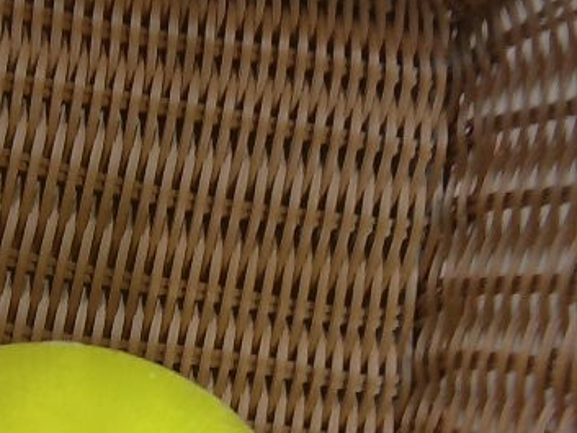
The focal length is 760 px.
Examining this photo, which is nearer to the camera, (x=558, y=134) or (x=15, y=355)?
(x=15, y=355)

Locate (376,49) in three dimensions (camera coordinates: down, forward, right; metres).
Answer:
(-0.049, 0.226, 0.026)

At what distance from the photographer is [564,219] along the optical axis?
19.8 cm

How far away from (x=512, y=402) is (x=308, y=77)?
0.105 m

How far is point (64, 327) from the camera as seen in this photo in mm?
205

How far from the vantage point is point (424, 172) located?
229 mm

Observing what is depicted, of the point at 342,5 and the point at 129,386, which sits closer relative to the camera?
the point at 129,386

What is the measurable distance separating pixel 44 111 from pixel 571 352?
0.151 meters

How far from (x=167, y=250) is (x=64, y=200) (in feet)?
0.105

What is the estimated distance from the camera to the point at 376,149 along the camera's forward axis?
0.224 m

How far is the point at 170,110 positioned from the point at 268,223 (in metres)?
0.043

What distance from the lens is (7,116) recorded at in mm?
206

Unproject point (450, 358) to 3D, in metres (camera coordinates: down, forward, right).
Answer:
(0.039, 0.214, 0.044)

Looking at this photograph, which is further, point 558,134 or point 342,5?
point 342,5

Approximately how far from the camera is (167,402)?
12.4 cm

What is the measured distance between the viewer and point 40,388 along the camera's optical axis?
0.117m

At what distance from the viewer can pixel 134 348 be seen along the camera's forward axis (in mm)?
208

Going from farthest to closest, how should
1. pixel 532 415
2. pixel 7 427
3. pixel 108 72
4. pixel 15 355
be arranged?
pixel 108 72 → pixel 532 415 → pixel 15 355 → pixel 7 427

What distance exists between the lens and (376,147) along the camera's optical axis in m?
0.224

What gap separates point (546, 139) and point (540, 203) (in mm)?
18

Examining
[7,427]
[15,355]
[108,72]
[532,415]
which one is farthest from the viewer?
[108,72]

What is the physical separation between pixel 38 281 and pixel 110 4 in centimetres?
8.1

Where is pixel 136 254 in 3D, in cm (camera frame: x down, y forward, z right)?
(1.1, 21.1, -4.3)
